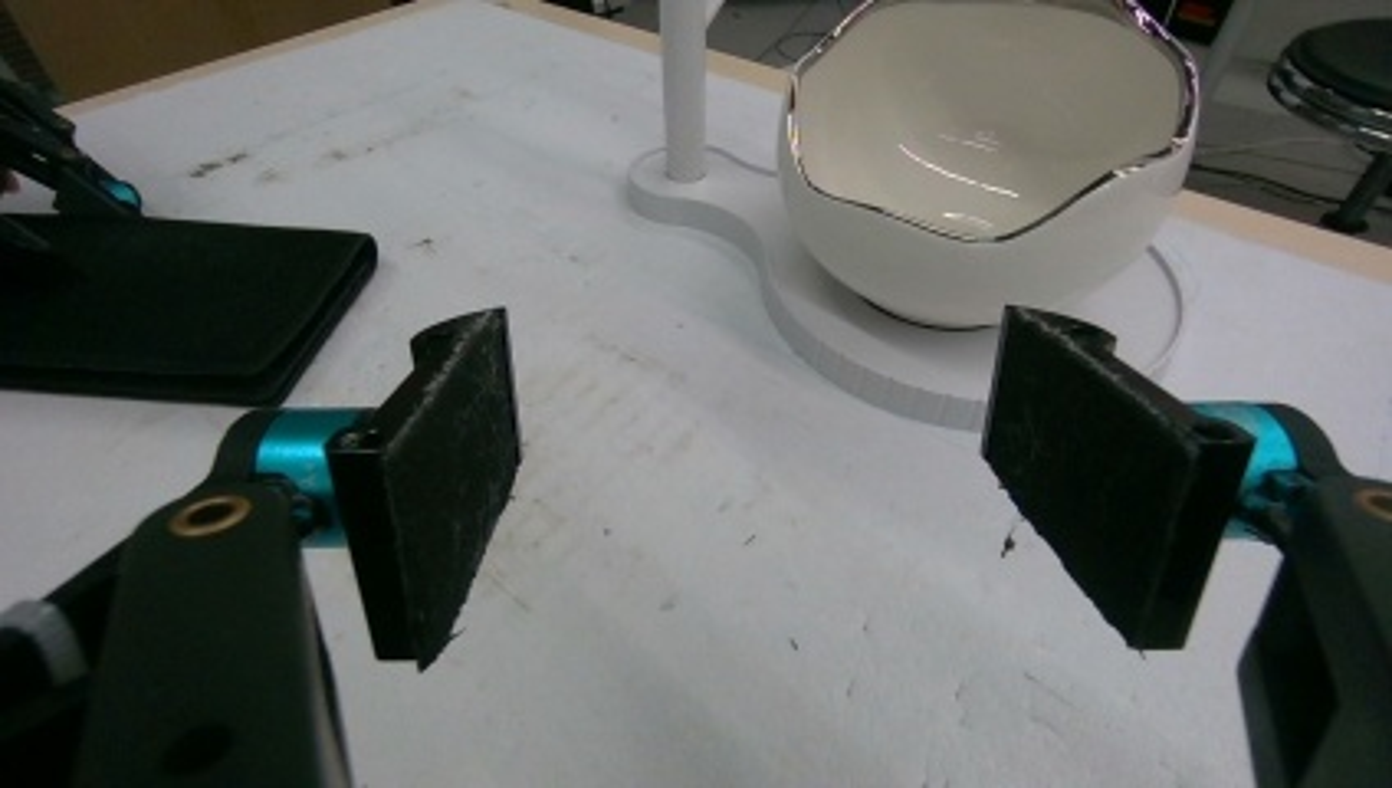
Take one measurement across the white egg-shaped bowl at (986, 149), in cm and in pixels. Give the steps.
True size ≈ 12.2 cm
Edges: (779, 164), (1186, 164)
Apparent size = 1186 − 779 = 407 px
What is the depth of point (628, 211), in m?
0.36
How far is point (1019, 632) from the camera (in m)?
0.20
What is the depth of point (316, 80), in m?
0.49
